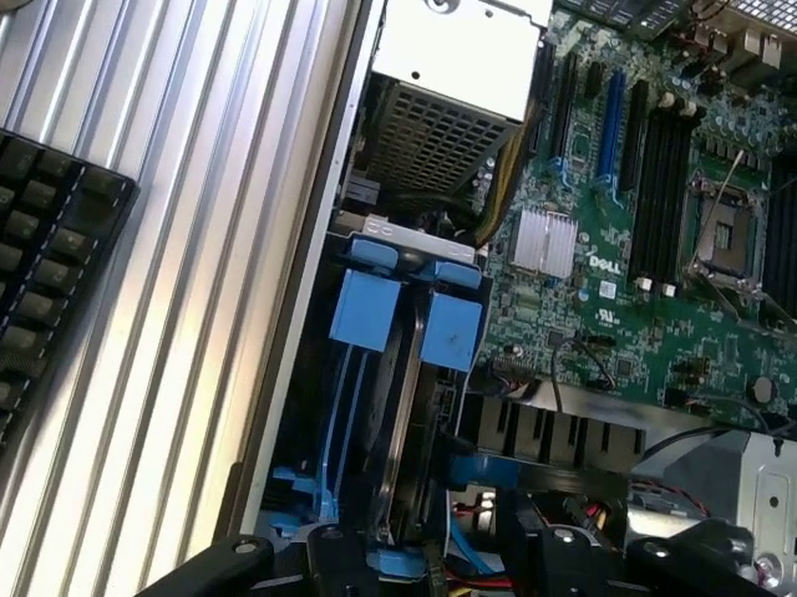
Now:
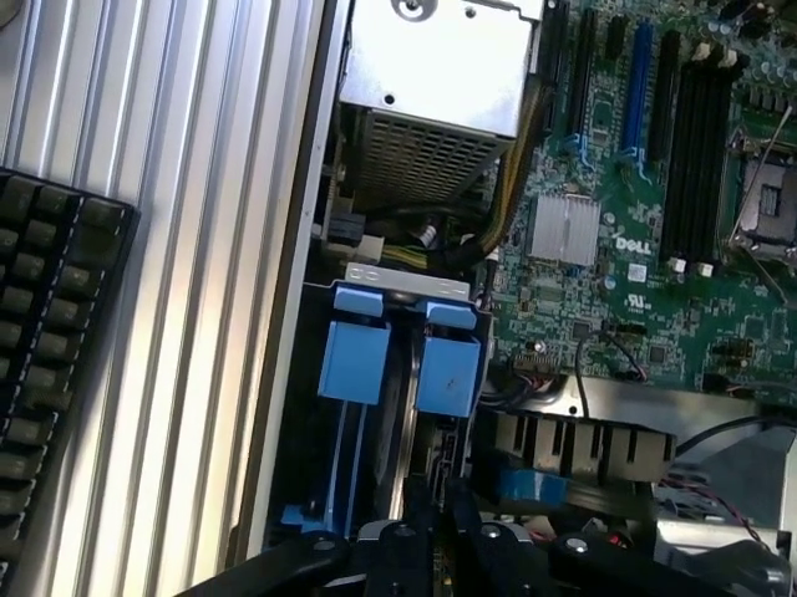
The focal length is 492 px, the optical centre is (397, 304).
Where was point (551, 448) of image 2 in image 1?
[531, 433]
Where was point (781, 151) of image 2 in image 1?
[732, 193]
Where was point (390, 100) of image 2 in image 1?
[416, 75]
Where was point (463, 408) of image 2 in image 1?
[464, 363]
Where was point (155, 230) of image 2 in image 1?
[152, 205]
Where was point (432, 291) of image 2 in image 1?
[441, 252]
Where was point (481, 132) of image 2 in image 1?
[493, 114]
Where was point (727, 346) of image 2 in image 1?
[686, 364]
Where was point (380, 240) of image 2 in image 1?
[384, 220]
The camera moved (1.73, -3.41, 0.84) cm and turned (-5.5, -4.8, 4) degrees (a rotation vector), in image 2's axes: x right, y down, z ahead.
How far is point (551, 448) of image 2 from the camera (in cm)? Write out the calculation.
Same point in image 1: (531, 433)
Lens distortion: small
With the camera's turn undone = (531, 433) rotated by (5.5, 4.8, -4) degrees = (580, 375)
Shift in y = 375 - 448 = -73 px
Pixels from centre = 375 - 304 = 71 px
Depth = (focal length · move down - pixels from centre · move ahead) / shift = (492 · (-3.41) - 71 · 0.84) / (-73) = (-1677.72 - 59.64) / (-73) = -1737.36 / (-73) = 23.8 cm
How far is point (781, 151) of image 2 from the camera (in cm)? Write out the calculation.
Same point in image 1: (732, 193)
Lens distortion: small
With the camera's turn undone = (732, 193) rotated by (5.5, 4.8, -4) degrees = (796, 106)
Shift in y = 106 - 151 = -45 px
Pixels from centre = 106 - 304 = -198 px
Depth = (focal length · move down - pixels from centre · move ahead) / shift = (492 · (-3.41) - (-198) · 0.84) / (-45) = (-1677.72 - (-166.32)) / (-45) = -1511.4 / (-45) = 33.6 cm
